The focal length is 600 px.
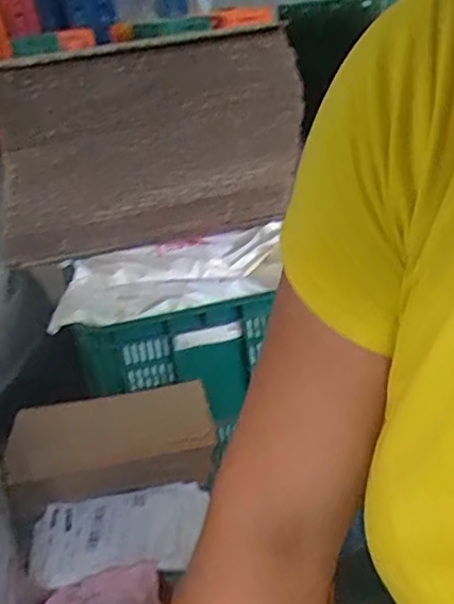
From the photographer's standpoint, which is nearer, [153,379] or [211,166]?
[153,379]

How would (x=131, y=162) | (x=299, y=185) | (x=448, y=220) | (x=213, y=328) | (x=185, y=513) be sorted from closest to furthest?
1. (x=448, y=220)
2. (x=299, y=185)
3. (x=185, y=513)
4. (x=213, y=328)
5. (x=131, y=162)

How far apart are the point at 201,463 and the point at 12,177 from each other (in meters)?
0.509

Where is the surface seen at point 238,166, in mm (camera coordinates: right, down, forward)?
(20, -235, 1053)

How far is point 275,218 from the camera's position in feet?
3.579

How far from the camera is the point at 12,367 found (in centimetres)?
101.4

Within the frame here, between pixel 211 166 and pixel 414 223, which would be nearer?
pixel 414 223

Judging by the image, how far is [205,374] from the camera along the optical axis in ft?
2.920

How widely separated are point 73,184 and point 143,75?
200mm

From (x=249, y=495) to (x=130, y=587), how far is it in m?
0.413

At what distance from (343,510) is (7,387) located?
0.839 m

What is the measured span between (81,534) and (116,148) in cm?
59.0

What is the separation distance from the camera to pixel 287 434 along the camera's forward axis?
0.292 meters

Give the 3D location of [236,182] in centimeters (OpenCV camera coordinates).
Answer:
(1.7, -21.0, 106.3)

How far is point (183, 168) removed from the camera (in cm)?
103.0

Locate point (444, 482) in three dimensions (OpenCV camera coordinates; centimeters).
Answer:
(7.5, 6.2, 20.7)

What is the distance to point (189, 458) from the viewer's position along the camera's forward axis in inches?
28.86

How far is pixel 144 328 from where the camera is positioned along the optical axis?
0.821 metres

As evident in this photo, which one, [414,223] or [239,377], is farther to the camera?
[239,377]

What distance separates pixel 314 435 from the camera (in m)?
0.286

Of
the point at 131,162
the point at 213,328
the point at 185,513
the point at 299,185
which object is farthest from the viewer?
the point at 131,162

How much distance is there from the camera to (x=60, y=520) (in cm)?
74.7

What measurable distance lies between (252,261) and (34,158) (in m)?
0.372
